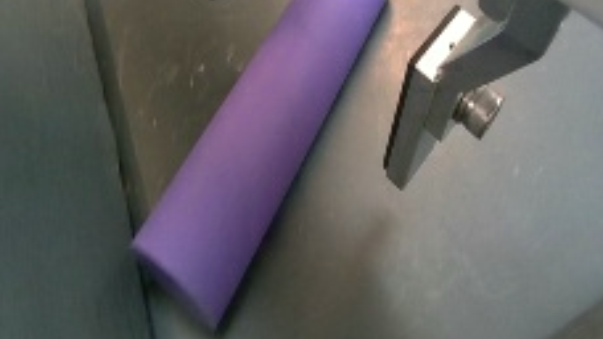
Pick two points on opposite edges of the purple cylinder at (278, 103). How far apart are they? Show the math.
Real size ≈ 3.2 cm
Opposite edges: (239, 83), (322, 126)
Size in the image = √((322 - 239)² + (126 - 83)²) = 93 px
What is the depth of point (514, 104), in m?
0.179
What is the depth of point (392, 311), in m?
0.141
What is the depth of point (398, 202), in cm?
15.8
